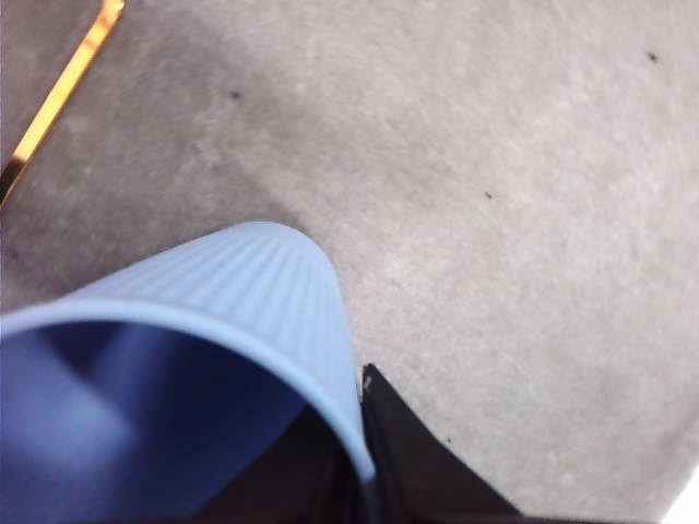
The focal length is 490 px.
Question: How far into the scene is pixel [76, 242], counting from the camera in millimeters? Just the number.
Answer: 184

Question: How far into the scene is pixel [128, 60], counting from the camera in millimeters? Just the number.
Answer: 179

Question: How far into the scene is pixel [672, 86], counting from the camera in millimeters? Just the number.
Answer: 203

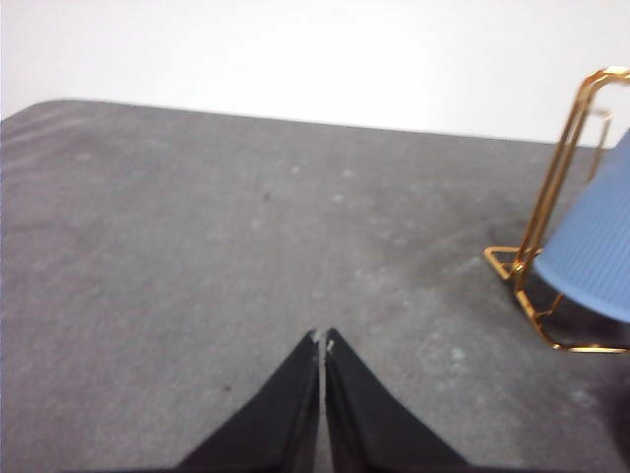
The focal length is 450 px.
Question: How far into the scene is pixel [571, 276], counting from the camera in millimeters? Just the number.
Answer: 292

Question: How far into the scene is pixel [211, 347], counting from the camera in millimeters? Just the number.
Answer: 288

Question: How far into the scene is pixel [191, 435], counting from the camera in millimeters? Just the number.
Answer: 235

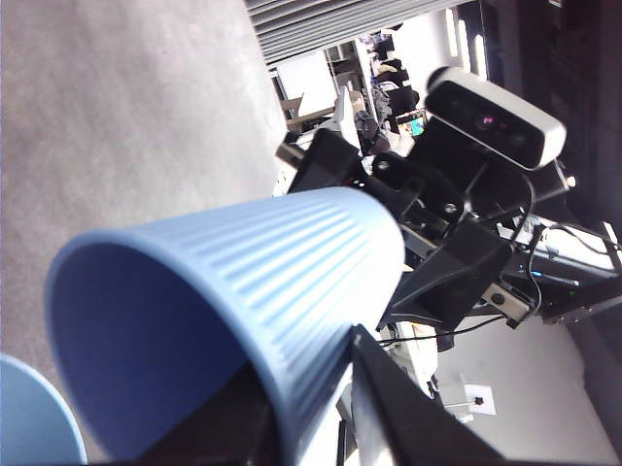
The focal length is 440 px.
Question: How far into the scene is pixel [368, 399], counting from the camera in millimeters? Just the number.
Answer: 88

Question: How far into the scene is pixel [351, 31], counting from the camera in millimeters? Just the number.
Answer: 1393

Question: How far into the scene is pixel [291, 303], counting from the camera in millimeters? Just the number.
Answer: 87

